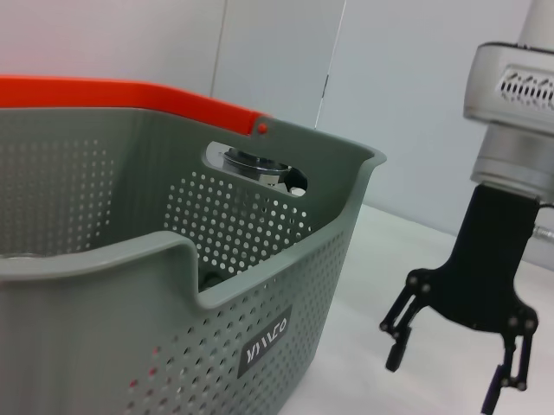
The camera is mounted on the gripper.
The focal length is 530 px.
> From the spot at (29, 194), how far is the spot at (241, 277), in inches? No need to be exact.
My estimate is 10 inches.
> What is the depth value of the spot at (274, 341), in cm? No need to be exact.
About 31 centimetres from the camera.
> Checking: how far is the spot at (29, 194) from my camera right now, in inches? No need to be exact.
Approximately 17 inches.
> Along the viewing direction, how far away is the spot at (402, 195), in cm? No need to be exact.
Its depth is about 95 centimetres.
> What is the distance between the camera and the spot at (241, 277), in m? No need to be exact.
The spot at (241, 277) sits about 0.24 metres away.
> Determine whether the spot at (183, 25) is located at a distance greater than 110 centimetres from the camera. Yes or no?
No.
